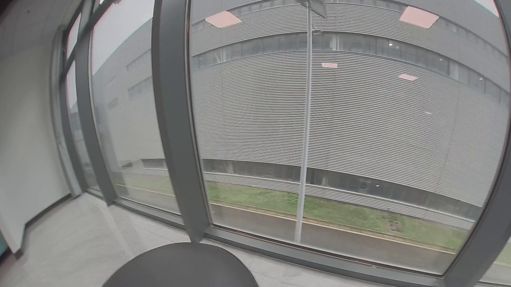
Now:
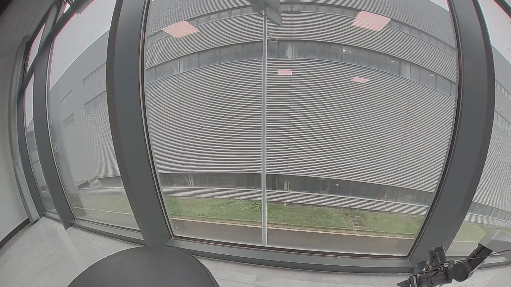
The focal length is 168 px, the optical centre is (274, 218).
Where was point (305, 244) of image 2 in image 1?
[338, 242]
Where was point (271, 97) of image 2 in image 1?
[315, 89]
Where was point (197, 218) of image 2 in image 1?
[234, 205]
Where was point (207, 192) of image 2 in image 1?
[246, 181]
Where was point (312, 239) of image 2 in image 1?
[345, 237]
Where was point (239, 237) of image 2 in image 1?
[272, 227]
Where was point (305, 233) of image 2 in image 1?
[339, 231]
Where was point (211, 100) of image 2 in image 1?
[254, 90]
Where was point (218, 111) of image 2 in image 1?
[261, 102]
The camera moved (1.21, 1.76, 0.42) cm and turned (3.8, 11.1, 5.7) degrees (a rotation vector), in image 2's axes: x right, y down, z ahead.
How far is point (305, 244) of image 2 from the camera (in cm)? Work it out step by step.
Match in image 1: (338, 242)
Lens distortion: small
Without the rotation = (338, 242) rotated by (-3.8, -11.1, -5.7) degrees = (306, 247)
Shift in y = 247 - 244 = 3 px, too small to triangulate
Depth by eye: about 83.8 cm
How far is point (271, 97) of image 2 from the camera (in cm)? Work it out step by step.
Match in image 1: (315, 89)
Lens distortion: too large to triangulate
Depth by eye: about 53.0 cm
